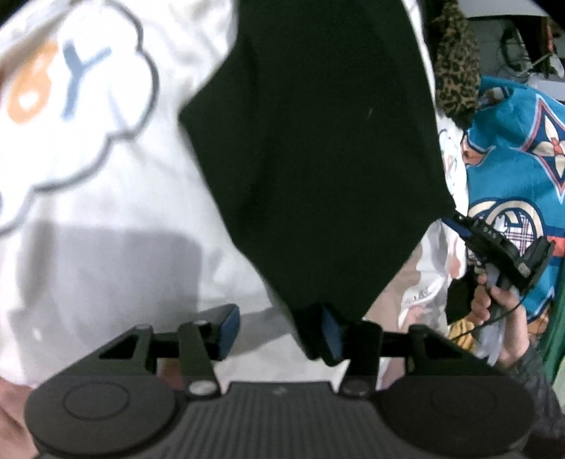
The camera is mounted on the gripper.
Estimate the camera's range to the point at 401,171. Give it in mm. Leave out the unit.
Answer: 219
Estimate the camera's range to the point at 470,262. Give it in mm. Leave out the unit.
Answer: 455
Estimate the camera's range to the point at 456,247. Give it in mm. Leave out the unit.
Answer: 435
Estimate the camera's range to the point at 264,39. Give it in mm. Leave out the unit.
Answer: 120
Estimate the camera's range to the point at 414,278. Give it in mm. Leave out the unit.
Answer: 286
